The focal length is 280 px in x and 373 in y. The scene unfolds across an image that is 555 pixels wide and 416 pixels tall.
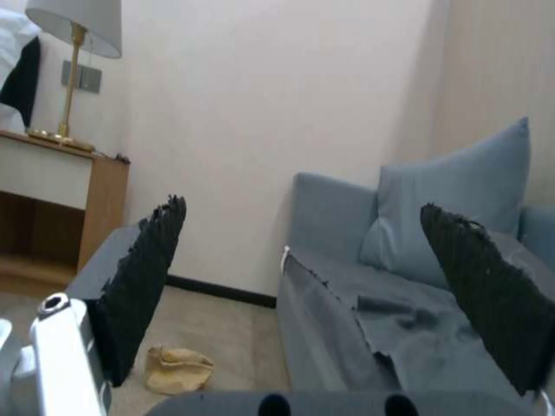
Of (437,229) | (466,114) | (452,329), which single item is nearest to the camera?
(437,229)

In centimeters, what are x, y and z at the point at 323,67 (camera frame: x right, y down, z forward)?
(25.3, -59.4, 156.4)

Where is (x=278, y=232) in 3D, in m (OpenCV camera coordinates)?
(0.002, 0.097, 1.560)

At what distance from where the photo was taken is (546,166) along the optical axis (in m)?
0.98

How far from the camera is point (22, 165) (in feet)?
3.34

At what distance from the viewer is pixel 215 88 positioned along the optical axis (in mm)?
1505

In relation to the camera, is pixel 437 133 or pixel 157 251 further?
pixel 437 133

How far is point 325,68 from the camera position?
1566 millimetres

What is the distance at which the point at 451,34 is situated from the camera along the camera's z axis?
61.55 inches

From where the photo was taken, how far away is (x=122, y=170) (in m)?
1.30

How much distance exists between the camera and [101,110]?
1.43 meters

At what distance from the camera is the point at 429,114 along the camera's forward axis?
5.396 ft

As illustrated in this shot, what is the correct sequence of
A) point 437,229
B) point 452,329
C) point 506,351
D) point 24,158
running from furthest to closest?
point 24,158 > point 452,329 > point 437,229 > point 506,351

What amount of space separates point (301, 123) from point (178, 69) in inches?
27.23

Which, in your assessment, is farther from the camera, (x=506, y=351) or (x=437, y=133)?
(x=437, y=133)

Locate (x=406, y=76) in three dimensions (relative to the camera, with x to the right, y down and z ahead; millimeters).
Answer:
(744, -576, 1619)

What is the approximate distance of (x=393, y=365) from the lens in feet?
1.13

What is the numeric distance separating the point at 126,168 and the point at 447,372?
4.549 feet

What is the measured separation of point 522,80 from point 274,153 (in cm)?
109.2

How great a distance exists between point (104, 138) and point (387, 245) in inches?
56.46

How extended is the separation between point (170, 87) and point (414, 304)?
1.39m

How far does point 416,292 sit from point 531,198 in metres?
0.62

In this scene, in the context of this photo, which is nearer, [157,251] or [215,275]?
[157,251]
